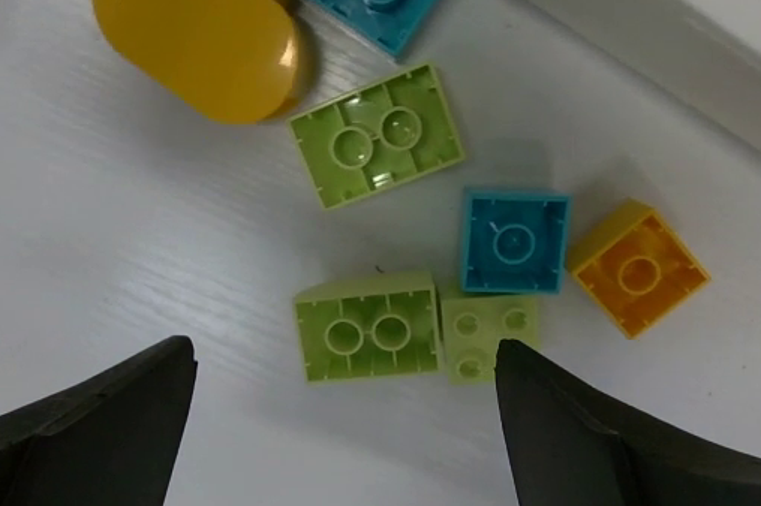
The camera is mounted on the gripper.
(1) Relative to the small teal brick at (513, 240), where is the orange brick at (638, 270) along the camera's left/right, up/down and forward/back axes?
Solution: right 1.6 in, down 0.4 in and forward 0.0 in
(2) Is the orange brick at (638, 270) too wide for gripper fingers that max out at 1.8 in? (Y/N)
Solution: N
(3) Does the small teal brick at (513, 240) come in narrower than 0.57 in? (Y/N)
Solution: N
